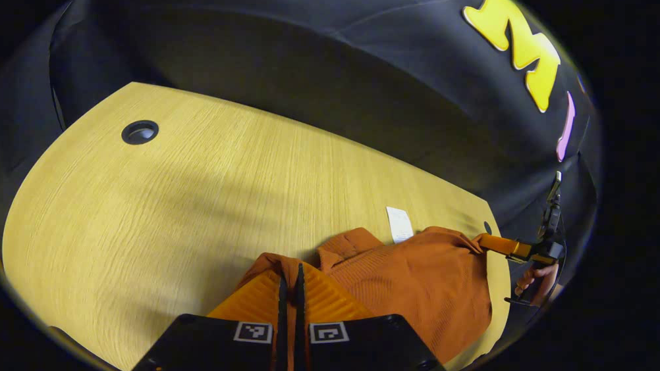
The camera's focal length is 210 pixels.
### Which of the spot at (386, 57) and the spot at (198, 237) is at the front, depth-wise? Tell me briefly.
The spot at (198, 237) is closest.

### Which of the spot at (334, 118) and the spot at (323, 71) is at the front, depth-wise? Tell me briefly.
The spot at (323, 71) is closest.

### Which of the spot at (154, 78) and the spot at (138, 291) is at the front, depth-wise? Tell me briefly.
The spot at (138, 291) is closest.

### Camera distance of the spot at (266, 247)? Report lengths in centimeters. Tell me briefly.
Roughly 17.4cm from the viewpoint.

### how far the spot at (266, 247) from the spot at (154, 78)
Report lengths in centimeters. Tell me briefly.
~35.8cm

